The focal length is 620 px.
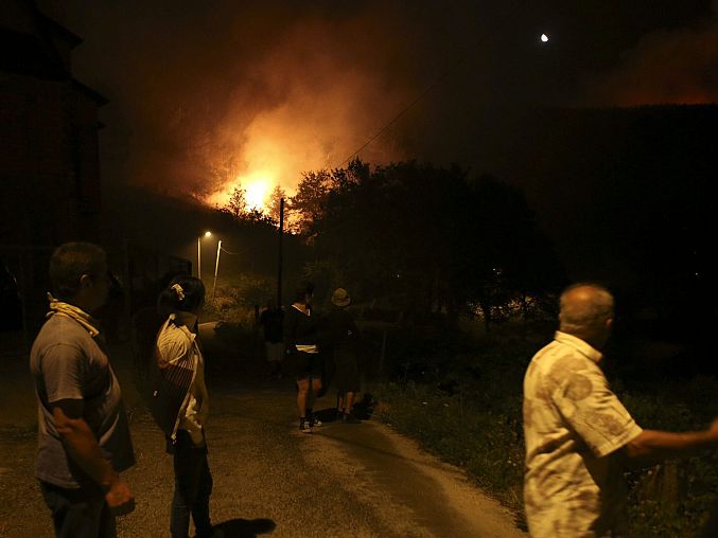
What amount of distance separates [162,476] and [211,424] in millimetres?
2041

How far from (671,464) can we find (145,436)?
504cm

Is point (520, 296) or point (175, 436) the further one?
point (520, 296)

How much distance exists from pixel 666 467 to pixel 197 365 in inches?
129

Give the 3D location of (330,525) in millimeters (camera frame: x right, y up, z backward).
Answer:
(-204, -1834, -4429)

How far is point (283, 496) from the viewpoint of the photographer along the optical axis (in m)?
5.00

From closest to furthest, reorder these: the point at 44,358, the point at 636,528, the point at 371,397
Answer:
the point at 44,358 → the point at 636,528 → the point at 371,397

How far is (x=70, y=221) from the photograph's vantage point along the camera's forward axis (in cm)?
1628

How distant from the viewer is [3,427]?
6.62 metres

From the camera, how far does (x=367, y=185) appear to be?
22.0m

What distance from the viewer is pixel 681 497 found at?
437cm

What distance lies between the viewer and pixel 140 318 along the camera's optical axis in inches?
342

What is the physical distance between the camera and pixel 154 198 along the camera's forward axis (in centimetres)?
7071

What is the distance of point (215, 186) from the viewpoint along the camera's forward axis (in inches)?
2366

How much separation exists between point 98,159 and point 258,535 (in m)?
19.3

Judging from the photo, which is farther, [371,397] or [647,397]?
[371,397]

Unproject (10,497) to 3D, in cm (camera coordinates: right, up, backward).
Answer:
(-268, -176, -477)

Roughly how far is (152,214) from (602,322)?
67569mm

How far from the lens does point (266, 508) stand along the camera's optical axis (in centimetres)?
471

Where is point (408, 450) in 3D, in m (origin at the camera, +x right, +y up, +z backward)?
(0.52, -1.91, -6.53)

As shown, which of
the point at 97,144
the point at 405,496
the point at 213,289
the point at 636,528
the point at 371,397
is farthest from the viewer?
the point at 213,289

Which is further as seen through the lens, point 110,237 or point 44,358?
point 110,237

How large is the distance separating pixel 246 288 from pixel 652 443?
39805 millimetres
